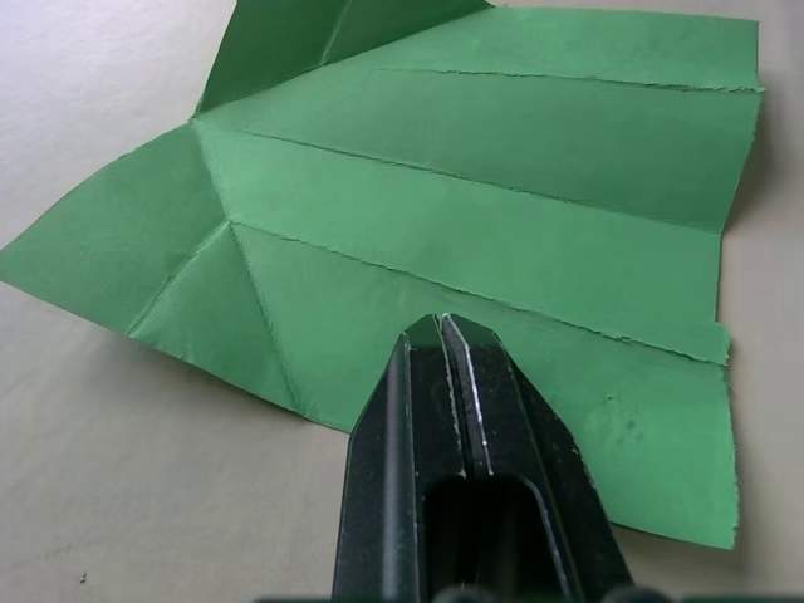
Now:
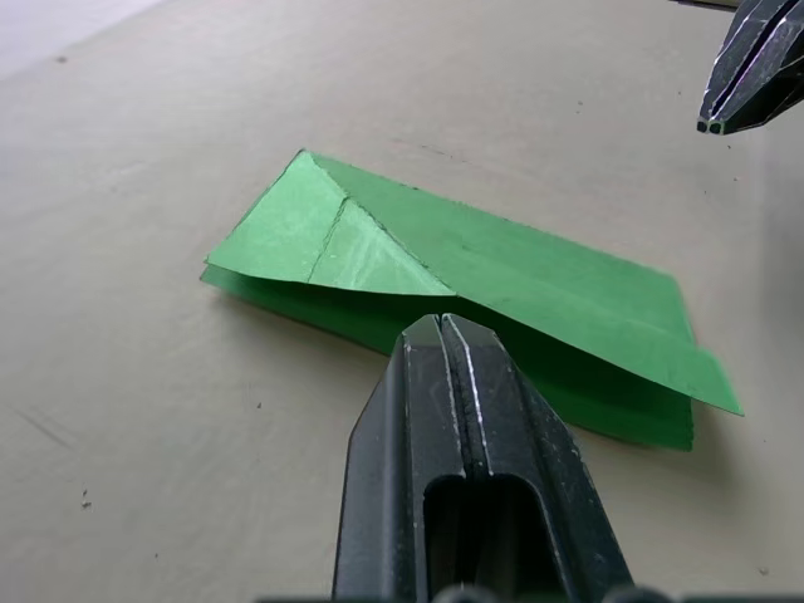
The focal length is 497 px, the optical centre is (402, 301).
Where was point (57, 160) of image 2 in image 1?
out of view
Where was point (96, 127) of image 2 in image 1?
out of view
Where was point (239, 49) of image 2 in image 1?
[30, 43]
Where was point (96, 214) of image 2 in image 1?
out of view
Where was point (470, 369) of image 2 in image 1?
on the gripper
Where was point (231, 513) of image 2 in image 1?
out of view
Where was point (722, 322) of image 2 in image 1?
[758, 243]
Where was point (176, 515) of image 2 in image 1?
out of view
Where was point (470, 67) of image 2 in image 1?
out of view
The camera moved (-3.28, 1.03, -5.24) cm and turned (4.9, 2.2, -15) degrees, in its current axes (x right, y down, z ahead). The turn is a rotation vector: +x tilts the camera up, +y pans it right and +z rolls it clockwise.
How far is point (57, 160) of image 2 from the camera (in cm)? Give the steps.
Match in image 1: out of view, so can't triangulate
Estimated depth ≈ 16.3 cm
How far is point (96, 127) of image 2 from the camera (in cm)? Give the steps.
Match in image 1: out of view, so can't triangulate
Estimated depth ≈ 17.6 cm
